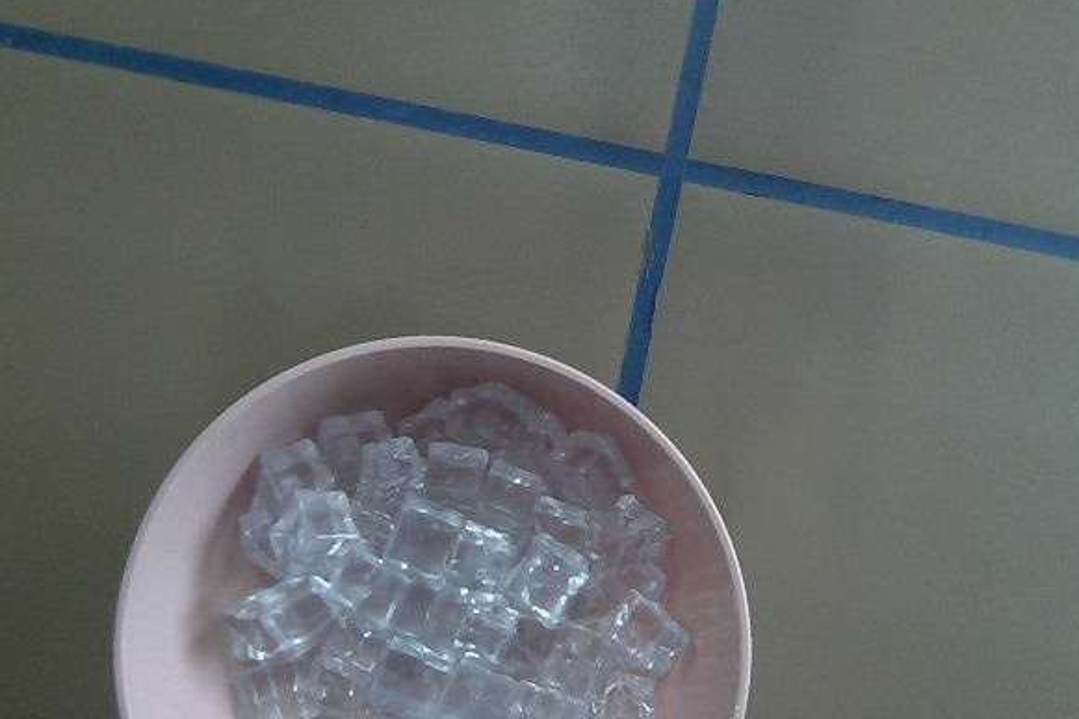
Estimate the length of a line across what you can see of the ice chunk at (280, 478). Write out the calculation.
Physical size: about 2.5 cm
Endpoints: (257, 490), (322, 457)
Size in pixels = sqrt((322 - 257)^2 + (490 - 457)^2) = 73 px
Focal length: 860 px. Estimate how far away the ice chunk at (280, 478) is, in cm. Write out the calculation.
Depth = focal length * physical size / size in pixels = 860 * 2.5 / 73 = 29.5 cm
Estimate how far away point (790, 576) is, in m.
0.371
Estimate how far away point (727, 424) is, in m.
0.371
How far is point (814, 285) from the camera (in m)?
0.372
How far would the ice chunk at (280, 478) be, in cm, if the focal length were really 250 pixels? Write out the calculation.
Depth = focal length * physical size / size in pixels = 250 * 2.5 / 73 = 8.6 cm
